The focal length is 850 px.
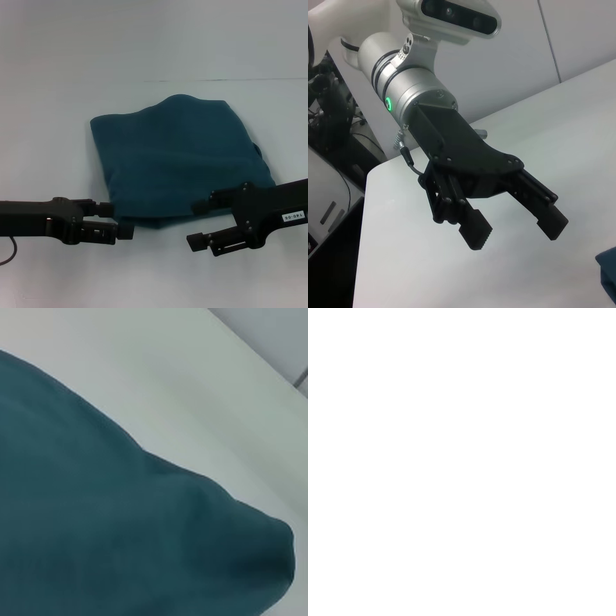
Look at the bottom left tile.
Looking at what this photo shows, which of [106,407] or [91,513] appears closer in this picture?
[91,513]

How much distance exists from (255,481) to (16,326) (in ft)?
0.640

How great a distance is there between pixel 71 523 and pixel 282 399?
49.5 cm

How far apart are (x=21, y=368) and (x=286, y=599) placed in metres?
0.203

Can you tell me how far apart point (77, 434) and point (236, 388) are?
1.173ft

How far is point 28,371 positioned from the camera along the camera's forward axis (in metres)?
0.417

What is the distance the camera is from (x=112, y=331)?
0.658 metres

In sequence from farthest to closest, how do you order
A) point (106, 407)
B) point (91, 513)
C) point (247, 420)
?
1. point (247, 420)
2. point (106, 407)
3. point (91, 513)

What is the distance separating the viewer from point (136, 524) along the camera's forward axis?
0.349m

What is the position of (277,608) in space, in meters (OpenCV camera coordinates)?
(0.070, 0.083, 0.480)

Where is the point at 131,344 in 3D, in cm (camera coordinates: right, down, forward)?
(-1.7, -9.1, 65.9)

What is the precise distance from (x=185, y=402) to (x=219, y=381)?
0.090m

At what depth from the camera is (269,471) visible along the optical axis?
629 millimetres

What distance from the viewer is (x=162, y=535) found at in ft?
1.193

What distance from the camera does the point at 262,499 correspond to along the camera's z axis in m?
0.582

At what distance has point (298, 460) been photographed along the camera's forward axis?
684mm

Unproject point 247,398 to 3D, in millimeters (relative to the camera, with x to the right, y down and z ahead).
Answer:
(80, -55, 727)

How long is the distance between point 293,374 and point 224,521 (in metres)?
0.484

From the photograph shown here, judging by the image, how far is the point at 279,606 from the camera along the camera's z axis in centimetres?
48.2

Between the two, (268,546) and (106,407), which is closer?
(268,546)

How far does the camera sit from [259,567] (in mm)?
394

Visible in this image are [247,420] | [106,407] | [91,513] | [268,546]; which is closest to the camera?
[91,513]

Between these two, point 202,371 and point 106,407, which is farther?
point 202,371
